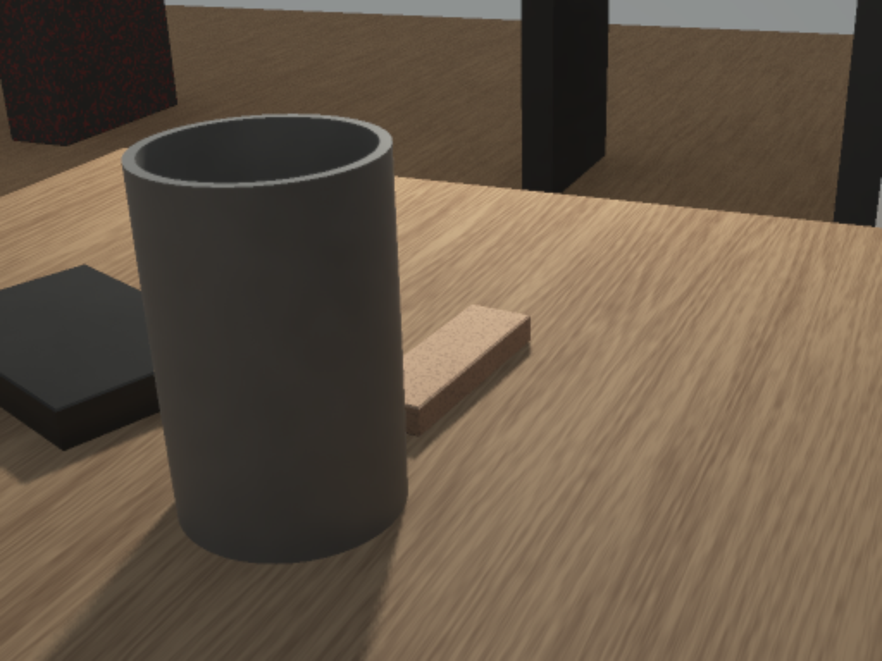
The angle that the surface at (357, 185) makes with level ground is 90°.
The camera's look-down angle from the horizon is 24°.
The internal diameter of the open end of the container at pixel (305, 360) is 70 millimeters.
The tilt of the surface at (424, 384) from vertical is 90°.
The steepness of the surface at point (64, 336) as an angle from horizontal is 0°.
